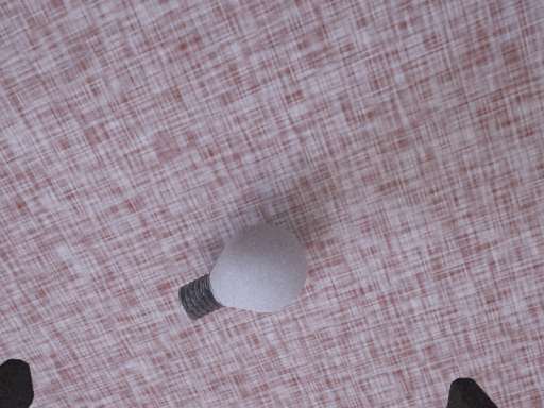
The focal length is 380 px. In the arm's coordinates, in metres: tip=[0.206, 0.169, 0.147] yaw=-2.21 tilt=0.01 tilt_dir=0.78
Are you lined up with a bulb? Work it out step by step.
Bulb: pixel (250, 274)
Spot straight below the gripper: (255, 290)
Offset right in the image ≈ -0.002 m
Offset up in the image ≈ 0.006 m
Image right, in the arm's axes = (cos(yaw), sin(yaw)) = (cos(-2.21), sin(-2.21)) = (-0.597, -0.803)
Image up, in the arm's axes = (-sin(yaw), cos(yaw)) = (0.803, -0.597)
Move = offset right * image right + offset up * image up = -0.002 * (-0.597, -0.803) + 0.006 * (0.803, -0.597) = (0.006, -0.002) m
New position = tip + move = (0.206, 0.169) + (0.006, -0.002) = (0.212, 0.167) m
Length of the move = sqrt(0.006^2 + (-0.002)^2) = 0.006 m
Lined up (within 0.02 m)? 0.006 < 0.02, so yes
